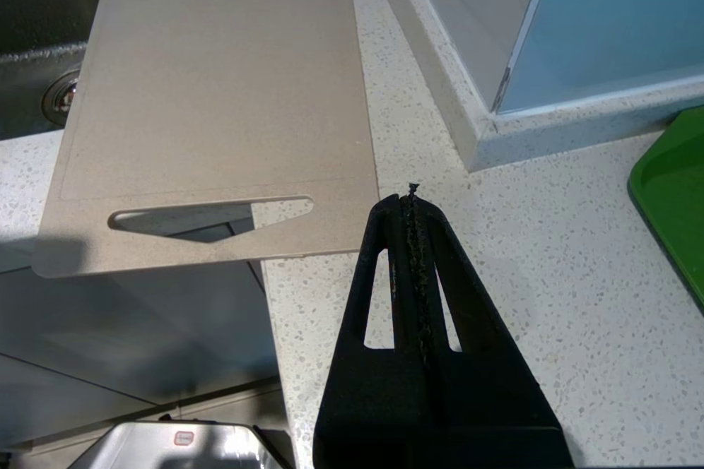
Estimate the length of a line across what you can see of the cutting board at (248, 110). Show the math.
Actual size ~ 24.7 cm
Edge pixels: (66, 126), (364, 100)
Size in pixels = sqrt((364 - 66)**2 + (126 - 100)**2) = 299 px
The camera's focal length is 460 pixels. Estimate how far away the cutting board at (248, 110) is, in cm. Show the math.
Distance = focal length * actual size / size in pixels = 460 * 24.7 / 299 = 38.0 cm
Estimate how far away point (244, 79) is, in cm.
39.5
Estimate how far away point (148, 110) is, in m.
0.379
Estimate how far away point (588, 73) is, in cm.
30.8
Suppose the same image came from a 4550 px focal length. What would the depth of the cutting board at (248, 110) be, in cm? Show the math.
Distance = focal length * actual size / size in pixels = 4550 * 24.7 / 299 = 375.9 cm
